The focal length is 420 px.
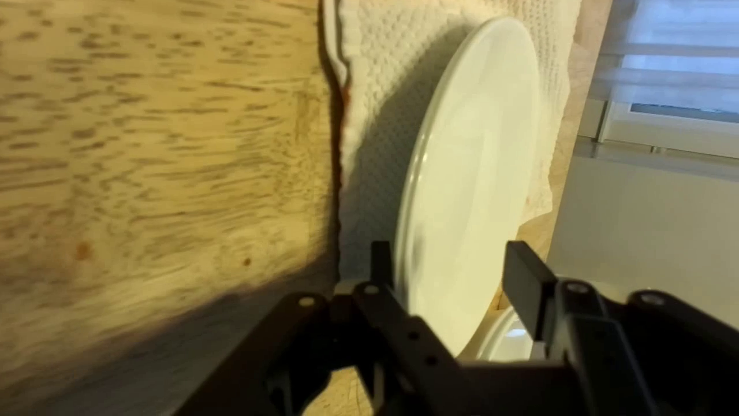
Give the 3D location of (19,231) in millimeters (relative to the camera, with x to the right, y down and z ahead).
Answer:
(-72, 4, 87)

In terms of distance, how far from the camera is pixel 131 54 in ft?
0.309

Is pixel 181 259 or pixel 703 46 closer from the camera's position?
pixel 181 259

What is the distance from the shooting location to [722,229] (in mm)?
1029

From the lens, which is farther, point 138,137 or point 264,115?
point 264,115

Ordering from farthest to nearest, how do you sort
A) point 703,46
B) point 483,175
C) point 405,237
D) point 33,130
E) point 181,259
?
point 703,46 → point 483,175 → point 405,237 → point 181,259 → point 33,130

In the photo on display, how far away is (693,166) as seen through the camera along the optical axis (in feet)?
5.522

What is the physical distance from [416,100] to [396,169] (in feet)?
0.092

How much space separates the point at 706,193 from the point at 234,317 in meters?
1.264

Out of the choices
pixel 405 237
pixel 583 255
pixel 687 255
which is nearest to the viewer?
pixel 405 237

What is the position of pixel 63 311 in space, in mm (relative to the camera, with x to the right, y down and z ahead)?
(-71, 23, 97)

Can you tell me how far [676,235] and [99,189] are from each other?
130.6cm

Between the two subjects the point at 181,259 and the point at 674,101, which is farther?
the point at 674,101

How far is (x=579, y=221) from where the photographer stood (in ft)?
4.050

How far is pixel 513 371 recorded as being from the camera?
0.092 meters

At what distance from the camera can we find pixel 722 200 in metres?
1.029

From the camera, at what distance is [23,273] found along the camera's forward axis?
0.292ft

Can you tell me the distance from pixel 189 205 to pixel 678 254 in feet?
4.224

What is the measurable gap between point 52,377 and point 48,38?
0.075m

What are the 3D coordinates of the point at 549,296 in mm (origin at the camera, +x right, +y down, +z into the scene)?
(54, 26, 129)

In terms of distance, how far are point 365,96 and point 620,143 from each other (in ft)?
6.643

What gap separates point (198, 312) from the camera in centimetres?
12.7

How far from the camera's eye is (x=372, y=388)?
4.36 inches
